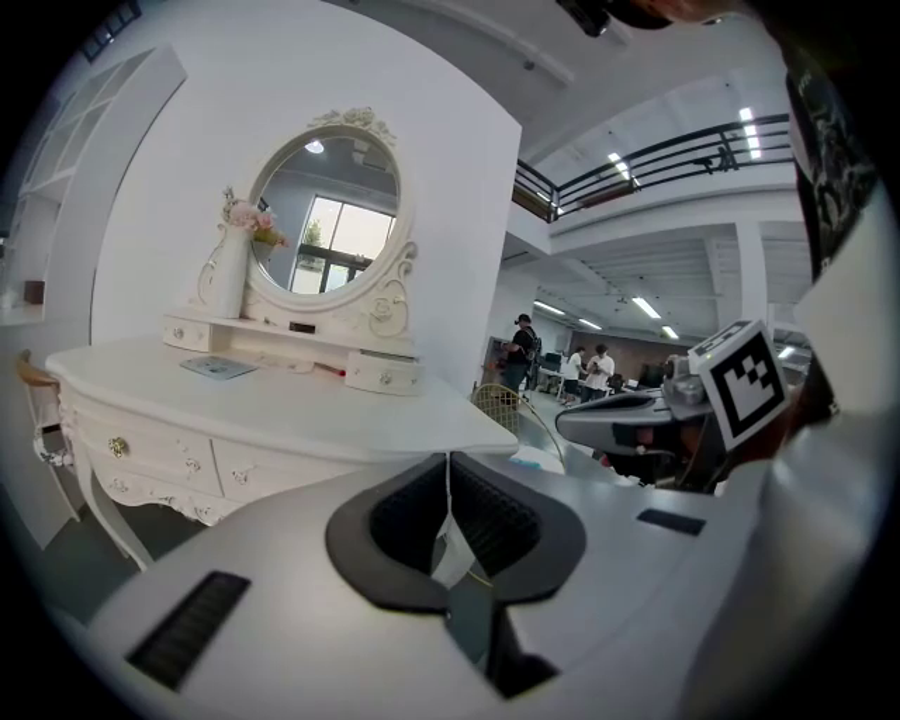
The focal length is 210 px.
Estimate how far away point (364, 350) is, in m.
0.499
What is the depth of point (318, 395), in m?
0.356
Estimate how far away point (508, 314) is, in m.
3.997
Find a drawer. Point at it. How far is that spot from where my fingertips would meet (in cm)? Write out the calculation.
Where the fingertips would meet: pixel (462, 453), depth ≈ 11.0 cm
Drawer: pixel (383, 371), depth ≈ 44.2 cm
Forward = object depth − fingertip depth = 44.2 − 11.0 = 33.2 cm
Right of the fingertips ≈ -14.7 cm
Down from the fingertips ≈ -2.0 cm
Total distance = √(forward² + right² + down²) = √(33.2² + (-14.7)² + (-2.0)²) = 36.4 cm
